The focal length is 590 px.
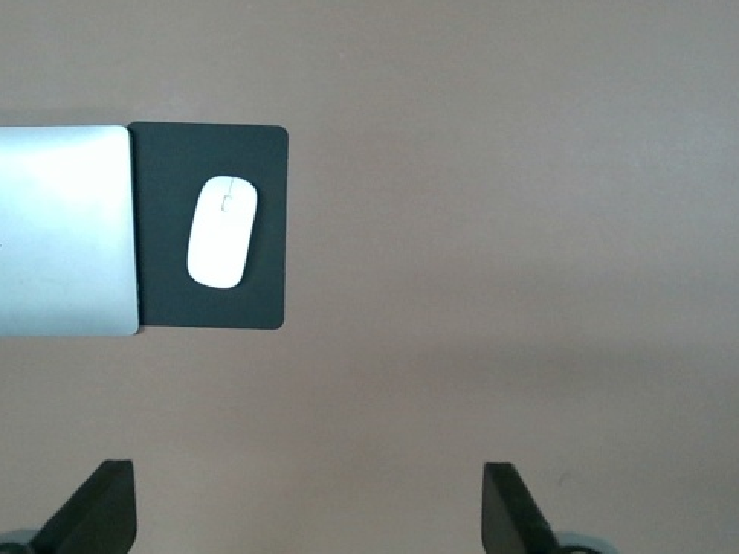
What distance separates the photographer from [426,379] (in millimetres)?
633

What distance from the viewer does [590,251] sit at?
2.055 feet

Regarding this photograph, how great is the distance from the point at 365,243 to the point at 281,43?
21.6cm

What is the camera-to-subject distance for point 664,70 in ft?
1.992

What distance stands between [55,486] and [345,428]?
12.57 inches

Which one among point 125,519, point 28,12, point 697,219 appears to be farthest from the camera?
point 697,219

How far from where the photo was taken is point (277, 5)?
574 millimetres

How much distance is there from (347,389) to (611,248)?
31.5cm

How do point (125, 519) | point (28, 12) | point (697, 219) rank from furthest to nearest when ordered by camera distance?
1. point (697, 219)
2. point (28, 12)
3. point (125, 519)

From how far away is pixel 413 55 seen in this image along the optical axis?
58.8 cm

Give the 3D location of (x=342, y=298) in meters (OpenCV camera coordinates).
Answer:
(-0.028, 0.022, 0.616)

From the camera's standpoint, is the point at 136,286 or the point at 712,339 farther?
the point at 712,339

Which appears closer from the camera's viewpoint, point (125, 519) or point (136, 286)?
point (125, 519)

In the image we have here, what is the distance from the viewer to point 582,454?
655 mm

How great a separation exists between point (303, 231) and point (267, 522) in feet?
1.052

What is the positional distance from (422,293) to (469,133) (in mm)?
171

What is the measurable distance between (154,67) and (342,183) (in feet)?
0.718

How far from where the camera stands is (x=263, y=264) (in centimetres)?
60.6

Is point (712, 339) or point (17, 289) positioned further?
point (712, 339)

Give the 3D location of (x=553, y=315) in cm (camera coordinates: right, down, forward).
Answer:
(19.4, 4.0, 63.3)

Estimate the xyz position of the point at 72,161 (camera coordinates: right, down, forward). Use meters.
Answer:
(-0.293, -0.114, 0.568)

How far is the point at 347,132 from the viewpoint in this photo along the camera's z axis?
0.594 m

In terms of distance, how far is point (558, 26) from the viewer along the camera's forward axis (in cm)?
59.4
